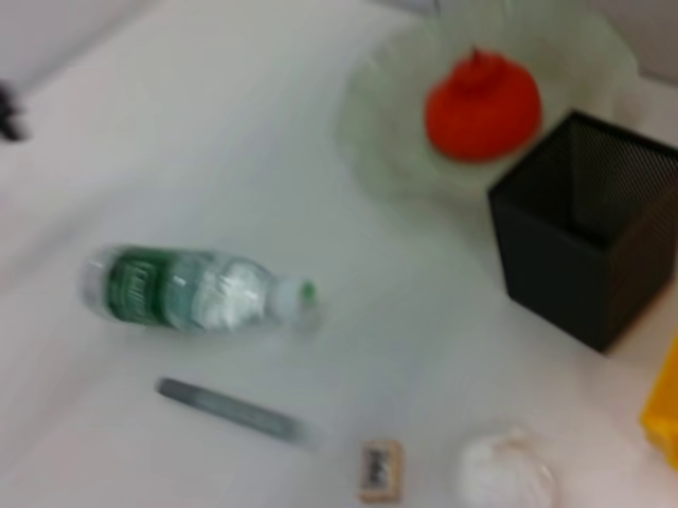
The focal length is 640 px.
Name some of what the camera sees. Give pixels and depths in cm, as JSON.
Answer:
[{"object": "bottle", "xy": [192, 292], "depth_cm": 43.2}]

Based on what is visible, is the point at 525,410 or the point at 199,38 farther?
the point at 199,38

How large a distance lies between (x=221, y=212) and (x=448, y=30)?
240mm

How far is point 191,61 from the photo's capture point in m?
0.692

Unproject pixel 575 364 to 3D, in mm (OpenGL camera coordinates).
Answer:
(133, -63, -374)

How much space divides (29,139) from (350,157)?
38.5 cm

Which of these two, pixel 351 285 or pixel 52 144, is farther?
pixel 52 144

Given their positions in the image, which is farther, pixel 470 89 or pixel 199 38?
pixel 199 38

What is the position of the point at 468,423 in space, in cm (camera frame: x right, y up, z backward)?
(7.1, -9.7, -37.2)

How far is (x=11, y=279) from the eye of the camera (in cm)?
57.0

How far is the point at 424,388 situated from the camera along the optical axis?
39.2 cm

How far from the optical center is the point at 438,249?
45.0 cm

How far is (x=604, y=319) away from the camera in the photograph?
1.135ft

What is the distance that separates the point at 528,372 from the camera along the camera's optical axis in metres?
0.380

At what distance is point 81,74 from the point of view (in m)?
0.746

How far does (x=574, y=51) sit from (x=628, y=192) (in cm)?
16.7

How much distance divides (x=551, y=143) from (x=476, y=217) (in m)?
0.117

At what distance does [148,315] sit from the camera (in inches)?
17.61
